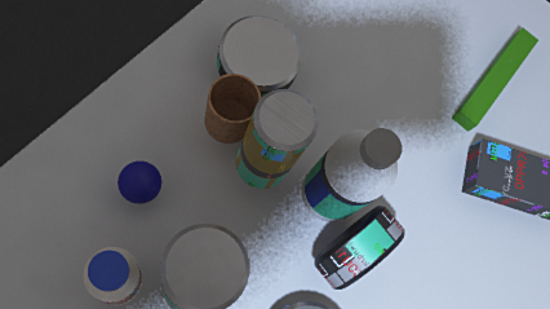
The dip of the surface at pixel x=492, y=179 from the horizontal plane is 0°.
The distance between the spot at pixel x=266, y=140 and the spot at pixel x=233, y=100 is 15.2 centimetres.
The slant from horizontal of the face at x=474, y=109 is 1°.
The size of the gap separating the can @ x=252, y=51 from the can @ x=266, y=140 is 4.0 centimetres.
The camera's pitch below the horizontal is 70°.
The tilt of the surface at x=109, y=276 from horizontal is 0°.
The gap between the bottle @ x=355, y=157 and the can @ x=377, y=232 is 0.8 centimetres.
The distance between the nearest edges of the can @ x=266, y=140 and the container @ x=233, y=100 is 0.5 centimetres.
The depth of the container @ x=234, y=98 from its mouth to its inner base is 5.7 centimetres.
